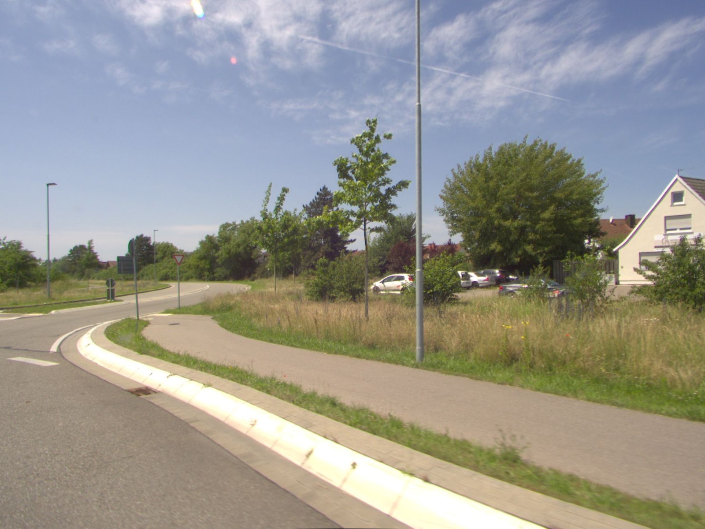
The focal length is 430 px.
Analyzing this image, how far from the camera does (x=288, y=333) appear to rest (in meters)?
11.9

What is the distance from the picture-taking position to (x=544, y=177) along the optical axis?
129ft

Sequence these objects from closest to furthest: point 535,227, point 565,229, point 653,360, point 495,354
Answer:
point 653,360
point 495,354
point 535,227
point 565,229

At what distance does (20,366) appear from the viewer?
24.1 ft

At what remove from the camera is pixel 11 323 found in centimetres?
1488

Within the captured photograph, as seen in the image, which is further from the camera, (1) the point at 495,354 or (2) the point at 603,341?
(1) the point at 495,354

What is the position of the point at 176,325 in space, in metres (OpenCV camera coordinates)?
(-6.03, 2.02, 14.72)

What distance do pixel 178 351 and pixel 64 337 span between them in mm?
4614

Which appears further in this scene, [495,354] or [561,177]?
[561,177]

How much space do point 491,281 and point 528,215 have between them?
6.81 meters

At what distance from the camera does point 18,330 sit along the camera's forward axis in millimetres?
12871

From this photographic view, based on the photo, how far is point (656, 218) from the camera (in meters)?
34.7

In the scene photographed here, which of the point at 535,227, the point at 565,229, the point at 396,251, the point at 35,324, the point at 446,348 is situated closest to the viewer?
the point at 446,348

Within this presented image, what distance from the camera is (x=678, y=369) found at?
5763mm

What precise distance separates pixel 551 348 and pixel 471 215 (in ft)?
117

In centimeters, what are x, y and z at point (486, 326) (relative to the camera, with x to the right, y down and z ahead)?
(254, 114, 825)

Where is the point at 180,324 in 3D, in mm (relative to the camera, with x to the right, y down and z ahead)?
(-6104, 2037, 15185)

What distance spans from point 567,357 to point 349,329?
5112mm

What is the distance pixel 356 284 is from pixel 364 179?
8.56m

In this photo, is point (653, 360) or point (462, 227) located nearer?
point (653, 360)

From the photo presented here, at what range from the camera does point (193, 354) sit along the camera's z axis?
862 cm

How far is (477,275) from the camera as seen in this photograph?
37.0m

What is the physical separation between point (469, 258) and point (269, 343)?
35.7 m
